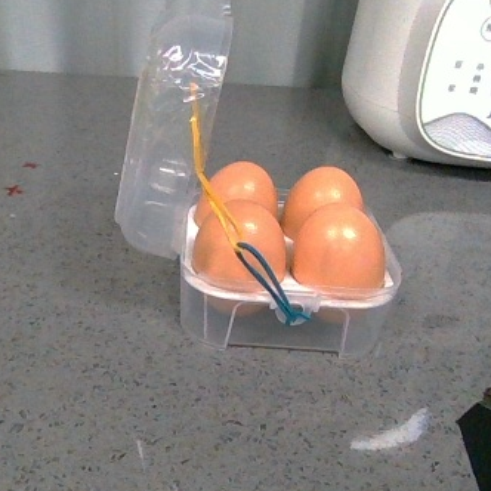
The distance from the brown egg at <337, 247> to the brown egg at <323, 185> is 2 inches.
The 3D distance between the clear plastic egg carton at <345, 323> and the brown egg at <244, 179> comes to 3 inches.
